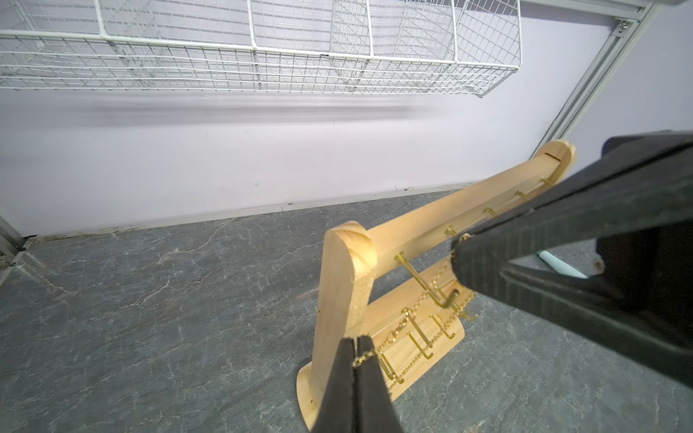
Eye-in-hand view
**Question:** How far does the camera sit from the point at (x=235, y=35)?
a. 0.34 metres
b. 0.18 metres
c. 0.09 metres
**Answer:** a.

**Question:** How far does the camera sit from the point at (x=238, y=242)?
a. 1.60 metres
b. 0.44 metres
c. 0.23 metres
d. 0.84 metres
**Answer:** b.

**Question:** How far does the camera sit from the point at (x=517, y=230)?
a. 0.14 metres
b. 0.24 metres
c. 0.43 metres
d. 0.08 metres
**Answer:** d.

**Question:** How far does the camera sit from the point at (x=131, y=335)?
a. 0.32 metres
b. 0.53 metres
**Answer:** a.

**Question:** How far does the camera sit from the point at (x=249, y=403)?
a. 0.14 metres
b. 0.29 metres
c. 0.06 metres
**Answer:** b.

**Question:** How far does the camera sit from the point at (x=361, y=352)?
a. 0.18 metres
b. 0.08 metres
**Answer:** b.

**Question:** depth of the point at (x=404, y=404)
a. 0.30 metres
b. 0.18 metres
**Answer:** a.

